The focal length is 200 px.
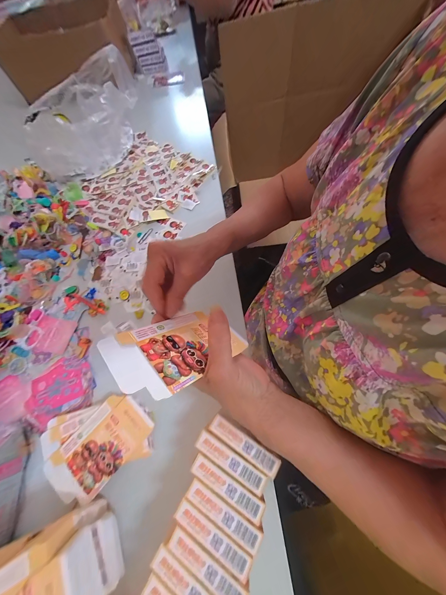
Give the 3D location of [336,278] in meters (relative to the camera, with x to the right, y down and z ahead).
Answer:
(0.108, -0.018, 0.188)

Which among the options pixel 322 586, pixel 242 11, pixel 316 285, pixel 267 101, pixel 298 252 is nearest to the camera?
pixel 316 285

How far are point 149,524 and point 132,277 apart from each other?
38.4 centimetres

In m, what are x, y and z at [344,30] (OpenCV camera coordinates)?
(0.358, -0.786, 0.587)

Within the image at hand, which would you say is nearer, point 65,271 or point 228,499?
point 228,499

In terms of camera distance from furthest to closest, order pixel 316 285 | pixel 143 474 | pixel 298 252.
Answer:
pixel 143 474, pixel 298 252, pixel 316 285

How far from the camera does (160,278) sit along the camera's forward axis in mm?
231

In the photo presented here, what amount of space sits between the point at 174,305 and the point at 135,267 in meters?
0.229

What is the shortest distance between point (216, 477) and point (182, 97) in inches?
45.12

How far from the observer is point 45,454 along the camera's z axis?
0.949ft

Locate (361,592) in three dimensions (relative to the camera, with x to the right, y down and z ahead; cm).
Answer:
(27.7, 58.8, 39.8)

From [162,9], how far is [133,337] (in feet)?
5.163

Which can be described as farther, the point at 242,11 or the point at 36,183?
the point at 242,11

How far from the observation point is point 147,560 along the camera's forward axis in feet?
0.815

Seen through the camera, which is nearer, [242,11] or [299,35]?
[299,35]

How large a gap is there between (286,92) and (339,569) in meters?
1.248

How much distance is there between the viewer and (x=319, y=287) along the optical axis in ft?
0.707

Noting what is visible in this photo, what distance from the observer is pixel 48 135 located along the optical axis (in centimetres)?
45.5

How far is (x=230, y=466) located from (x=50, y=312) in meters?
0.432

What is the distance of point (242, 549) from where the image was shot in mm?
206

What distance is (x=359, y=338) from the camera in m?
0.163

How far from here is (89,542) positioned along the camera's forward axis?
0.216 metres

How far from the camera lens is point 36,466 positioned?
12.19 inches
